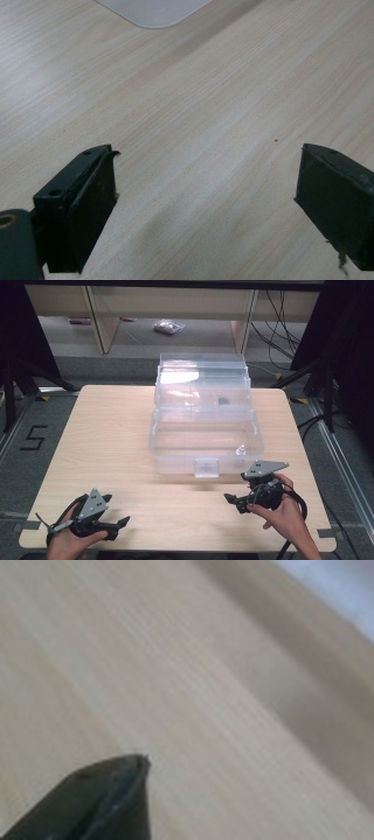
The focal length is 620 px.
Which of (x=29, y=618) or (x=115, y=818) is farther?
(x=29, y=618)

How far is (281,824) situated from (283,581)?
0.10 metres

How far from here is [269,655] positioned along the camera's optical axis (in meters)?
0.23

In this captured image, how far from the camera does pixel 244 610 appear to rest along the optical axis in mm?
238

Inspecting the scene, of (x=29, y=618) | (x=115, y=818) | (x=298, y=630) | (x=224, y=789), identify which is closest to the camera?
(x=115, y=818)

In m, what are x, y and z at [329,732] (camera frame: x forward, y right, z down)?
(0.203, 0.048, 0.011)

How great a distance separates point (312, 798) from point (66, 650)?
0.11 meters

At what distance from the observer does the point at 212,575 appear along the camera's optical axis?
0.25 meters

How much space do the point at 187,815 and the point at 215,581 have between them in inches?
3.83

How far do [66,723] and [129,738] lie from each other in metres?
0.02

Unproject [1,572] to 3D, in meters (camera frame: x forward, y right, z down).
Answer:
(0.270, -0.071, -0.050)

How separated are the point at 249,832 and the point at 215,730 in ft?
0.13

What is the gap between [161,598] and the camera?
248mm

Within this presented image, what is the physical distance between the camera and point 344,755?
198 millimetres

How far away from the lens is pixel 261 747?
8.08 inches

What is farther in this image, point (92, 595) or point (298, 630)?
point (92, 595)

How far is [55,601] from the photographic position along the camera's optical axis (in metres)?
0.26

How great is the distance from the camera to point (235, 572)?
9.78 inches

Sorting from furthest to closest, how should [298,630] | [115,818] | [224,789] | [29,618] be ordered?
1. [29,618]
2. [298,630]
3. [224,789]
4. [115,818]

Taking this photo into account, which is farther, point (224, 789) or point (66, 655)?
point (66, 655)

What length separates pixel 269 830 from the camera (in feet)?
0.62

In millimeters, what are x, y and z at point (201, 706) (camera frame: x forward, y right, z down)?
(218, 6, 3)

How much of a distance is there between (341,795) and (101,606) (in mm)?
120
